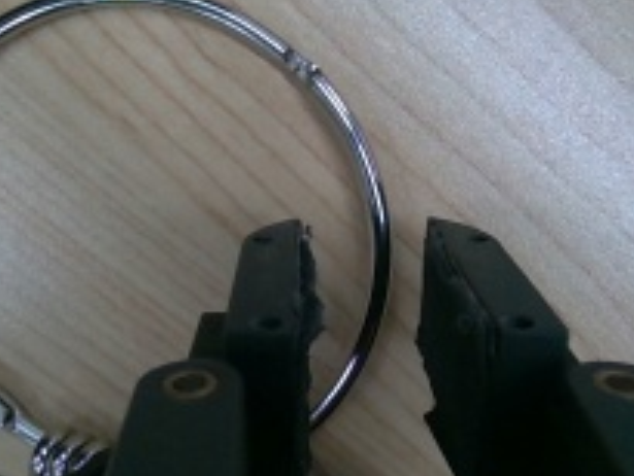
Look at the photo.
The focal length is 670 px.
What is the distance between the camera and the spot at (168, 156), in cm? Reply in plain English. Looking through the camera, the spot at (168, 156) is about 11.9 cm away.
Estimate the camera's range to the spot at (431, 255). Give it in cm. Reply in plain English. Along the camera's viewing axis, the spot at (431, 255) is 9.1 cm out.
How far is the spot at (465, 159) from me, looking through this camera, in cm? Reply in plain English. From the lens, the spot at (465, 159) is about 11.7 cm away.
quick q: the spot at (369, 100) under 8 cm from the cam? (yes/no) No
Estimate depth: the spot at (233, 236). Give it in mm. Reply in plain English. The spot at (233, 236) appears at a camera distance of 120 mm.
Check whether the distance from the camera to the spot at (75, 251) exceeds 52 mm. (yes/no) Yes
